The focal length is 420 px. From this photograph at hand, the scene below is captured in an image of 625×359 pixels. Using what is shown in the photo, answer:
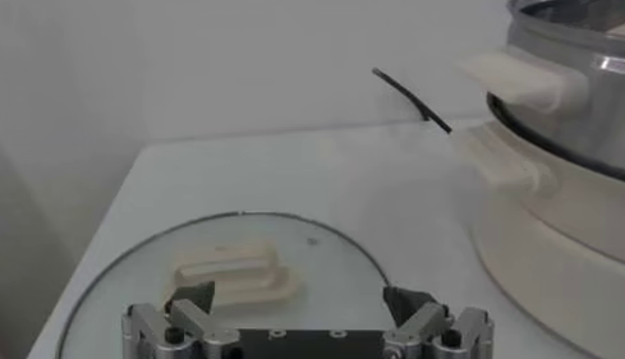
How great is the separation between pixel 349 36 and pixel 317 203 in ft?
0.842

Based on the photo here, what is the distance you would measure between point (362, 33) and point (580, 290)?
1.397ft

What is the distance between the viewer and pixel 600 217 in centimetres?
27.9

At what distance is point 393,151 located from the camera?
1.963 ft

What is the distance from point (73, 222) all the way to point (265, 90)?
1.357 ft

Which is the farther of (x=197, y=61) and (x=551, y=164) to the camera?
(x=197, y=61)

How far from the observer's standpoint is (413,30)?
0.608m

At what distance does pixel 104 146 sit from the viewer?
640 mm

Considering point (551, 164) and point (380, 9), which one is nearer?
point (551, 164)

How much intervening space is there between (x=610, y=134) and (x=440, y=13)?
0.397m

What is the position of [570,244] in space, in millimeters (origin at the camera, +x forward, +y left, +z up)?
(304, -178, -45)

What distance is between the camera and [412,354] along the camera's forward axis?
5.99 inches

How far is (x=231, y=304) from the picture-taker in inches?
13.77

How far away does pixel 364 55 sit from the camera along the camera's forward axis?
61.9cm

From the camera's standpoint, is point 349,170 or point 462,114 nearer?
point 349,170

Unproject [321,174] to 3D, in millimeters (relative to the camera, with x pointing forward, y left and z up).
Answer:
(554, -10, 6)

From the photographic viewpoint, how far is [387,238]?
444mm
